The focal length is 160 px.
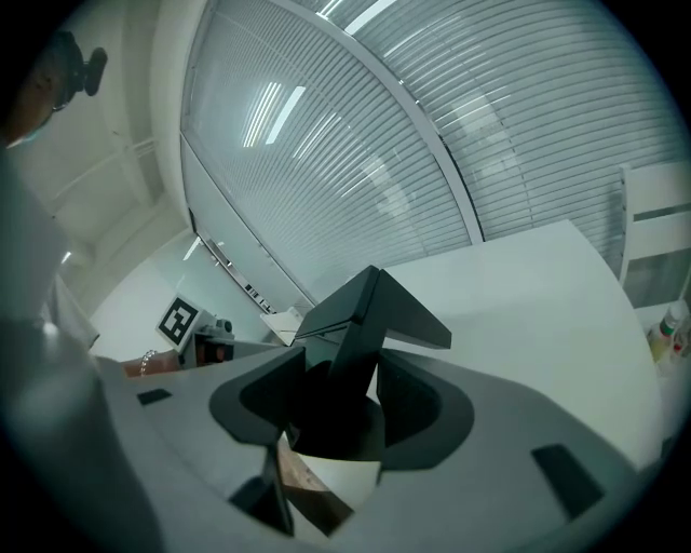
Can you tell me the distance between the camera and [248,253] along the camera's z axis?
1227mm

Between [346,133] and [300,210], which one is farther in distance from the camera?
[300,210]

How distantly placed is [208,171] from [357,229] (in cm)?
113.6

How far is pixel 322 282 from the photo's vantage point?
949 mm

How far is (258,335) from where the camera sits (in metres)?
2.52

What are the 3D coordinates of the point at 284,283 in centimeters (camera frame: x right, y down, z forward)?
(-48.1, 8.0, 122.4)

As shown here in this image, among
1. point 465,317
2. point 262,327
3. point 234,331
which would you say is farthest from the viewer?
point 262,327

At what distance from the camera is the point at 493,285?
256 millimetres

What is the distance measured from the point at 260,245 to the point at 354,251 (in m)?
0.72

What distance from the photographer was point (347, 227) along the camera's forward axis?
620 mm

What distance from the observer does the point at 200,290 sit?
207.6 cm

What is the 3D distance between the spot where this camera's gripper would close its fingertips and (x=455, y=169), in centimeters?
43.4

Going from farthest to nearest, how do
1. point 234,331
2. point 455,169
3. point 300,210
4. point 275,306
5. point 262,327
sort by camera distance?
point 262,327 > point 234,331 > point 275,306 > point 300,210 > point 455,169

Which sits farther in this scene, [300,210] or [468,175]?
[300,210]

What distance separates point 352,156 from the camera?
16.98 inches

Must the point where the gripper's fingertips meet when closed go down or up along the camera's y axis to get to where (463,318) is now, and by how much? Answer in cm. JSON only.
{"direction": "down", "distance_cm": 2.9}

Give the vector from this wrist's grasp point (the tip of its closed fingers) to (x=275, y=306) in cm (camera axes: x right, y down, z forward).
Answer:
(-81.0, 32.9, 168.2)

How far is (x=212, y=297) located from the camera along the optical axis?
2175 millimetres

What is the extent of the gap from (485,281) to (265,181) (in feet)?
2.93

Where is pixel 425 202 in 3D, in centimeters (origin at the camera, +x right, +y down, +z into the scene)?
(22.9, -20.4, 42.1)

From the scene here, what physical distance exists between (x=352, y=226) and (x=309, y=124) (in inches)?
15.14

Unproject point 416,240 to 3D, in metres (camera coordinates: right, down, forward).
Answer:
(0.232, -0.110, 0.512)

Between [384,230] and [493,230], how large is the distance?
0.34 m

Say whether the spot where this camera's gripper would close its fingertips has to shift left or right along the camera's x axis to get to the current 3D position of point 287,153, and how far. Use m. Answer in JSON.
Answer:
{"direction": "left", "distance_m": 0.214}

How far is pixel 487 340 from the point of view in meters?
0.20

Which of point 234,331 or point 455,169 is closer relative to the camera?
point 455,169

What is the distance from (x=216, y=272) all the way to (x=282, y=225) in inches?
92.24
